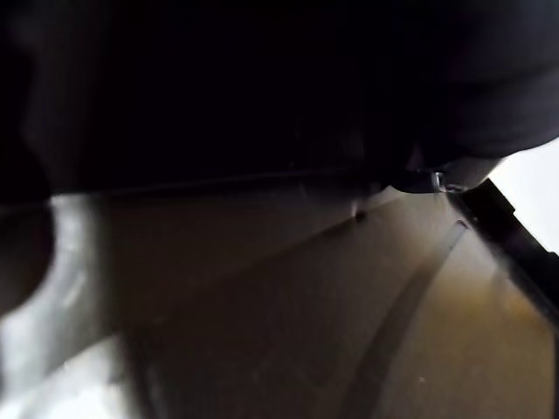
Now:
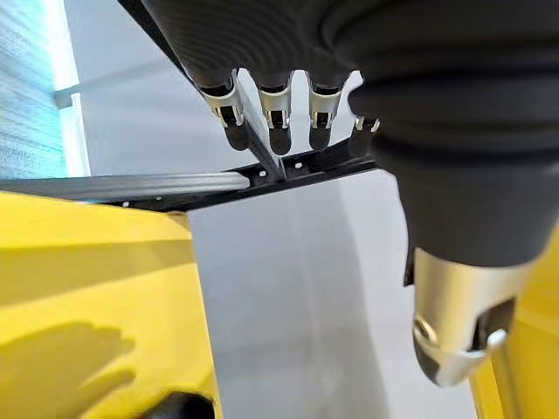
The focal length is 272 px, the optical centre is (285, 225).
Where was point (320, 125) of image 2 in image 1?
moved
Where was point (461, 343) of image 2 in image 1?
moved
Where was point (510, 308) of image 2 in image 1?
on the gripper
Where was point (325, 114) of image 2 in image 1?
moved
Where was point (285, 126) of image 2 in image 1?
moved
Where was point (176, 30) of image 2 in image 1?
on the gripper
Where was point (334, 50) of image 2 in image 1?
on the gripper
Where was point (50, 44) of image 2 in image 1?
out of view
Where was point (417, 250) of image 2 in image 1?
on the gripper
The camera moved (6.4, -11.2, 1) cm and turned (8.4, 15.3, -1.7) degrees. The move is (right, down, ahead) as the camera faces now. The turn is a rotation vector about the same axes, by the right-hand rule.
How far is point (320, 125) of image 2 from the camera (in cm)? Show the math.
Same point in image 1: it moved, so can't triangulate
Depth by eye ~ 18.2 cm
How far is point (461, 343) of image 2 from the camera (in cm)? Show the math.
Same point in image 1: it moved, so can't triangulate
Depth by eye ~ 7.6 cm
